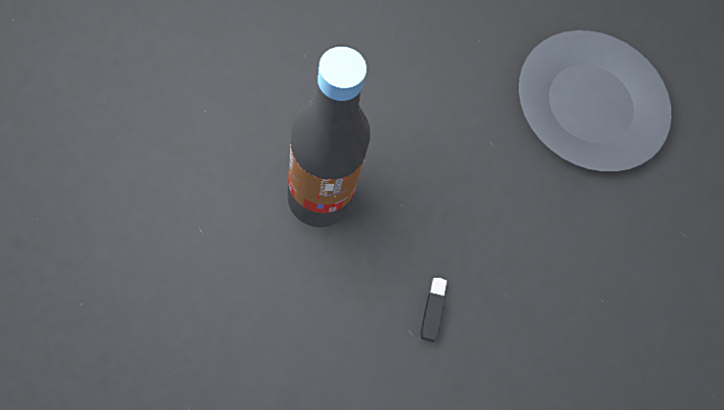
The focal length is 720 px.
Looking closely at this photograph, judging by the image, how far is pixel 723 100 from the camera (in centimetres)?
76.7

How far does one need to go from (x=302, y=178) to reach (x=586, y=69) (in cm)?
36.0

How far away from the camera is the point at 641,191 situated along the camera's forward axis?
0.716m

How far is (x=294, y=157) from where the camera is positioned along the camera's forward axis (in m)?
0.555

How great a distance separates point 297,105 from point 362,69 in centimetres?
25.3

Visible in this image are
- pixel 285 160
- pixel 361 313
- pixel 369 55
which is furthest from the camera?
pixel 369 55

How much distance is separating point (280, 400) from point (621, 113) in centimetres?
44.8

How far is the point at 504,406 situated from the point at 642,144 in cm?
30.2

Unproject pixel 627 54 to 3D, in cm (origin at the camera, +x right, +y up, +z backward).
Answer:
(28.3, 16.0, -75.7)

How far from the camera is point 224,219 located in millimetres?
654

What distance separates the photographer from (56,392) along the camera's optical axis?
0.586m

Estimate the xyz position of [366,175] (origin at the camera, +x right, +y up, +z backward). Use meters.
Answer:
(0.005, 0.028, -0.686)

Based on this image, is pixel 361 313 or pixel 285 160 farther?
pixel 285 160

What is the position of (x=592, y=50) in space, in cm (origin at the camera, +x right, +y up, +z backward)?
(24.5, 16.4, -75.6)

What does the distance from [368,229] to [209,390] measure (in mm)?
199

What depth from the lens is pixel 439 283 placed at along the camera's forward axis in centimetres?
64.5

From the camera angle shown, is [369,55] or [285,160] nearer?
[285,160]

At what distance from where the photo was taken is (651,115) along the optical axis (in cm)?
73.6

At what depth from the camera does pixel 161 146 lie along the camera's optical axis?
26.43 inches

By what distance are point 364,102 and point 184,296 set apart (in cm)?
25.6

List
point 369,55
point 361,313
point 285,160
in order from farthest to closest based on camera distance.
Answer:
1. point 369,55
2. point 285,160
3. point 361,313

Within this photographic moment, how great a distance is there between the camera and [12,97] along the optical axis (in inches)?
26.41
